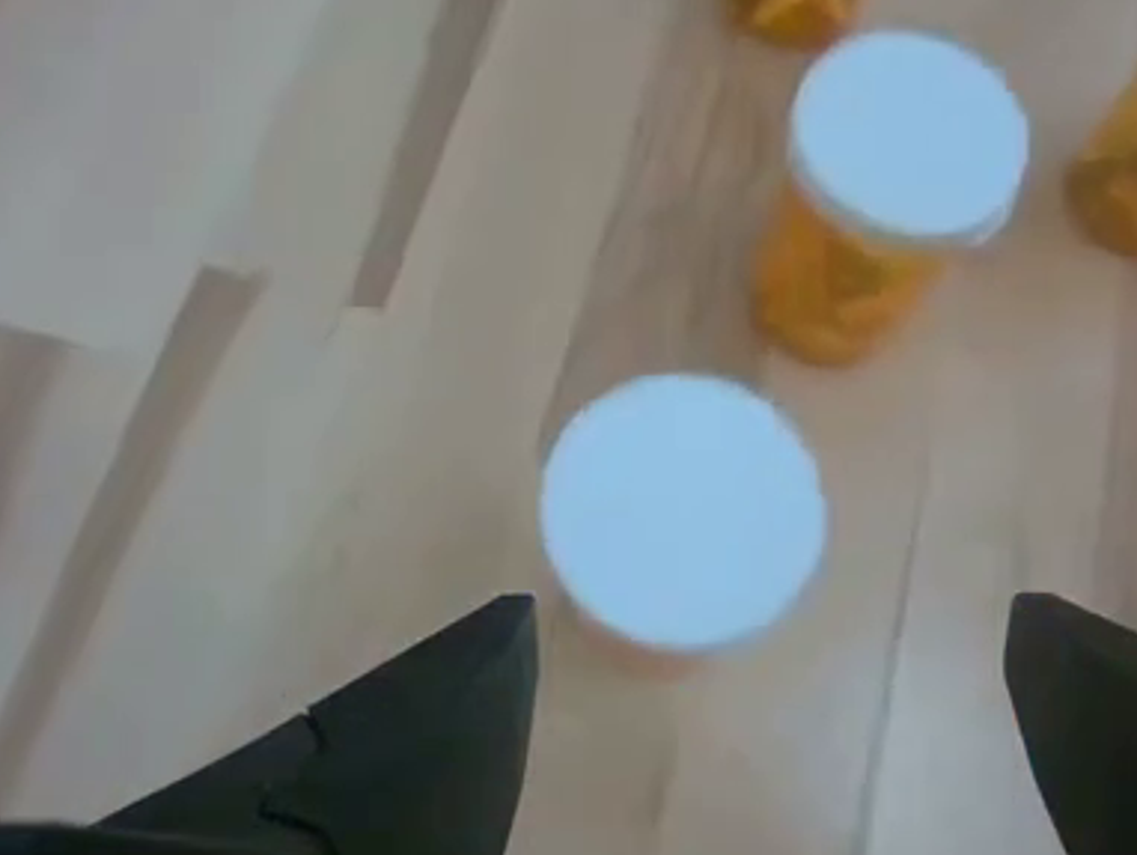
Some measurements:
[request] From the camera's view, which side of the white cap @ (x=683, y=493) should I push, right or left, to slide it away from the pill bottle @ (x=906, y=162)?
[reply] right
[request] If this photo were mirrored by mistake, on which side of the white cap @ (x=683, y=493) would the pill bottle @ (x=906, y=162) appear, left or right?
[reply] left
